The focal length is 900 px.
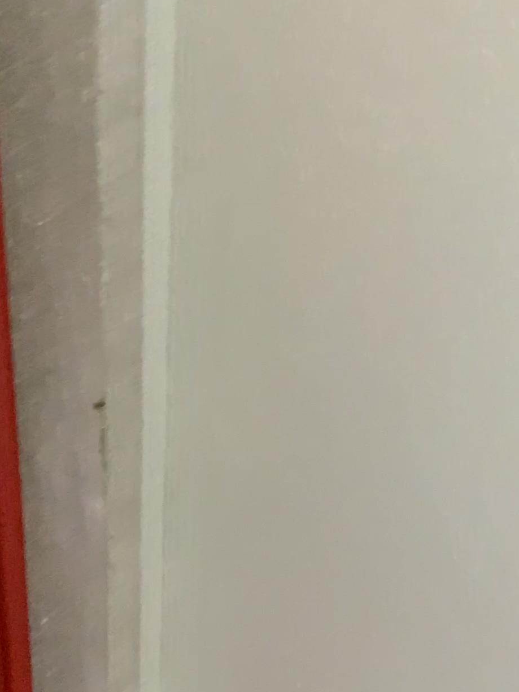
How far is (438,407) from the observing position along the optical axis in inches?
35.2

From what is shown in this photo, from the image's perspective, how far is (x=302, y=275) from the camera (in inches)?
36.4

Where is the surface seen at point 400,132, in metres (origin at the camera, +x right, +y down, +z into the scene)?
(0.13, -0.19, 0.82)

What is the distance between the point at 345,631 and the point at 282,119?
587mm

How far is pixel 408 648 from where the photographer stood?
1013mm

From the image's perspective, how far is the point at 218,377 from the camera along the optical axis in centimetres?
102

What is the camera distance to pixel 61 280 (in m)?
0.87

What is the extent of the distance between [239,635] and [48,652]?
240mm

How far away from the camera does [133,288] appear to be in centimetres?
92

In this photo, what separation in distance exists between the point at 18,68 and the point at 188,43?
0.18 metres

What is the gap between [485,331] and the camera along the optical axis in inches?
33.2

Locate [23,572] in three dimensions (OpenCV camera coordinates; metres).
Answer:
(-0.27, 0.26, 1.03)

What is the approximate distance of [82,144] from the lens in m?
0.81

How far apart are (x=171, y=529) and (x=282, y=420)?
0.25m

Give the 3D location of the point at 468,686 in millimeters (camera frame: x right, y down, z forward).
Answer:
(232, 378, 988)

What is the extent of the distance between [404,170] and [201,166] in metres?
0.22

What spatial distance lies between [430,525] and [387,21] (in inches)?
19.4

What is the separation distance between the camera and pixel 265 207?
919 millimetres
